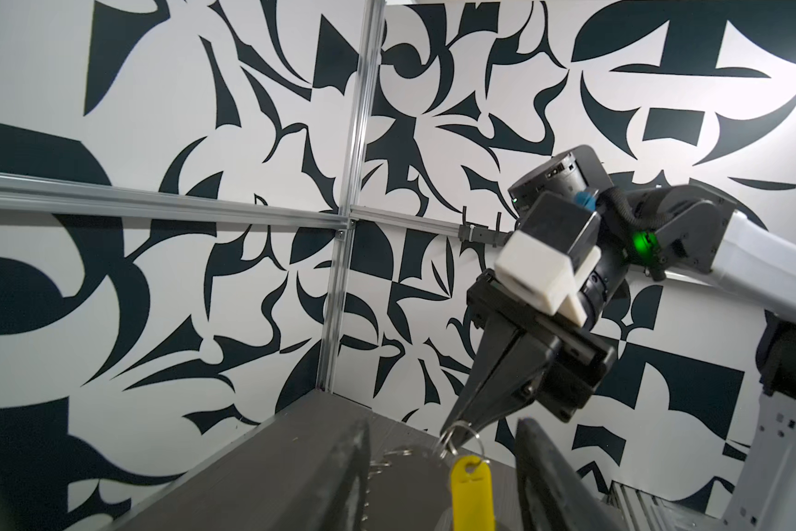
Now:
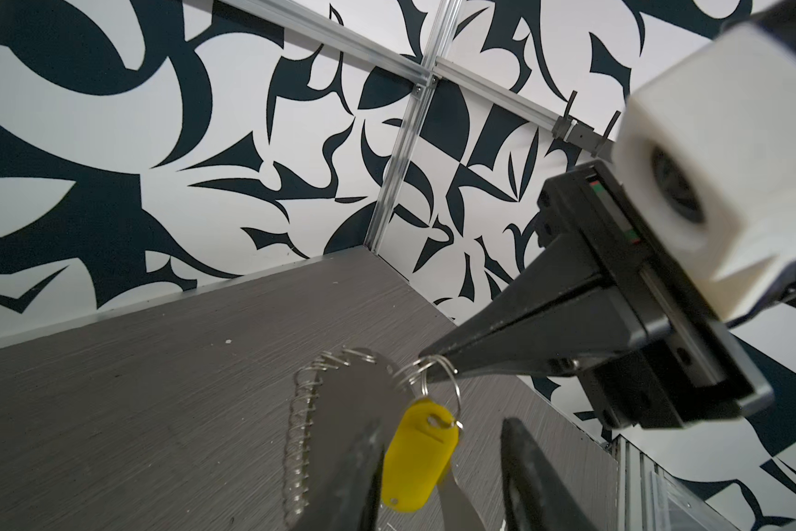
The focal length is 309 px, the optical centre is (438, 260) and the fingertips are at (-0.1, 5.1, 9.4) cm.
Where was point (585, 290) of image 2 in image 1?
[514, 341]
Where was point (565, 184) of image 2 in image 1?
[477, 288]
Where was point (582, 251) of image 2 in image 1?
[503, 321]
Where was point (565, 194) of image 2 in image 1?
[479, 293]
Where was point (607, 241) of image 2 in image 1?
[512, 310]
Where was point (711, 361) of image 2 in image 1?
[586, 347]
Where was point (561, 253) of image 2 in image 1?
[493, 327]
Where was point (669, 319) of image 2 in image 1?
[558, 336]
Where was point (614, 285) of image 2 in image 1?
[526, 332]
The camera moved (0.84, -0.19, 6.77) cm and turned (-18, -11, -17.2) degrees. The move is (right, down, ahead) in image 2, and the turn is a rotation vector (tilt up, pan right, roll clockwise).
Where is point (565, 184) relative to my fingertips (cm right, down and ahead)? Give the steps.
Match in image 1: (477, 288)
Lens distortion: small, but non-square pixels can throw off triangulation
Estimated depth ≈ 13.1 cm
Right of the camera ≈ 5.3 cm
Down from the camera ≈ -3.0 cm
Offset = (right, down, depth) - fingertips = (5.3, -3.0, 13.1) - (-0.1, 5.1, 9.4) = (5.4, -8.1, 3.7) cm
Between the fingers? no
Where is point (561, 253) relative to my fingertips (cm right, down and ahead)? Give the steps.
Match in image 1: (493, 327)
Lens distortion: small, but non-square pixels can throw off triangulation
Estimated depth ≈ 12.0 cm
Right of the camera = (x - centre x) * depth / focal length = (561 - 438) * 12.0 / 309 = 4.8 cm
Down from the camera = (y - centre y) * depth / focal length = (253 - 260) * 12.0 / 309 = -0.3 cm
Offset = (right, down, depth) - fingertips = (4.8, -0.3, 12.0) - (-0.1, 5.1, 9.4) = (4.9, -5.4, 2.6) cm
Between the fingers? no
